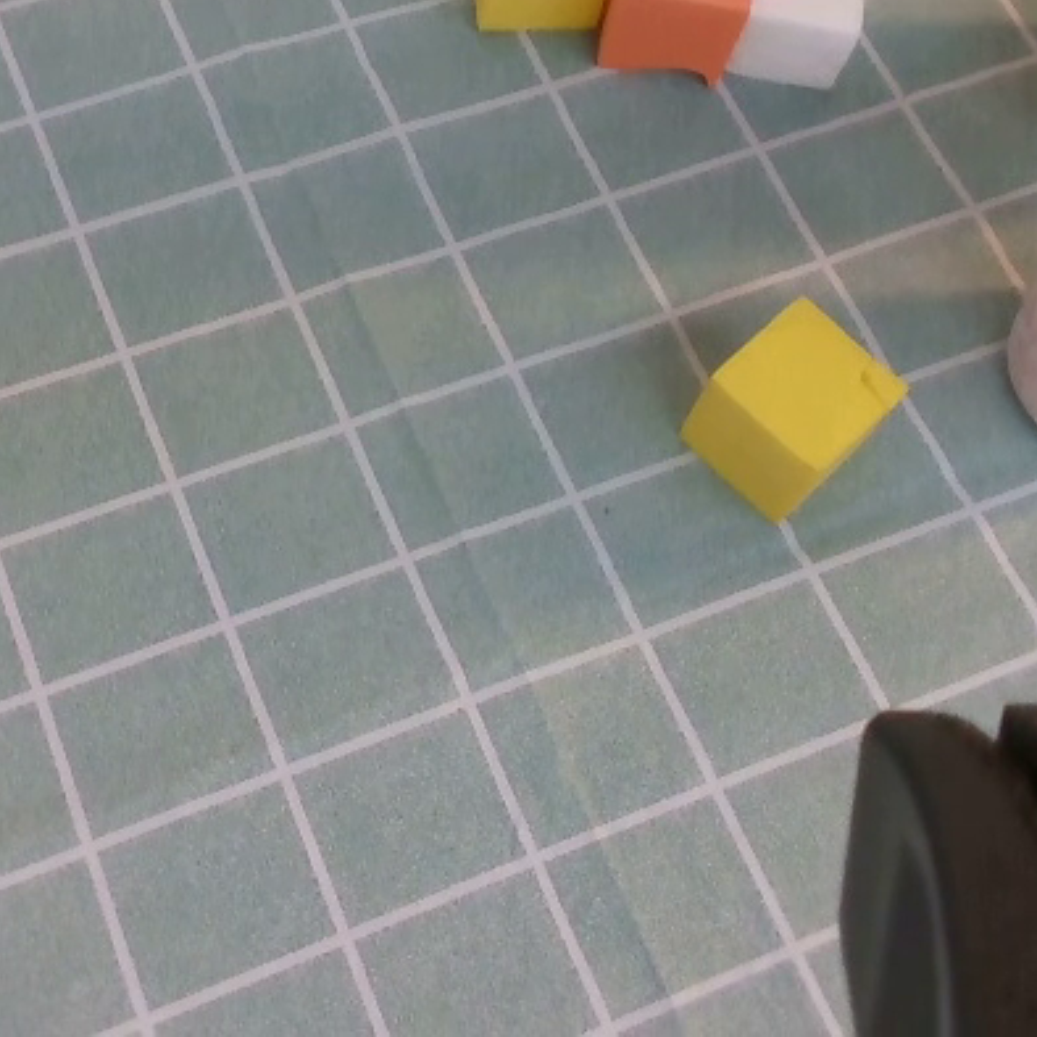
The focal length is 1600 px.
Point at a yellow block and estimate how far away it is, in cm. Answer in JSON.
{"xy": [796, 404], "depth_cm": 38.7}
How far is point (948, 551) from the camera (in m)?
0.413
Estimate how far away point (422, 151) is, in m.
0.458
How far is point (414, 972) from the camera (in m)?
0.362
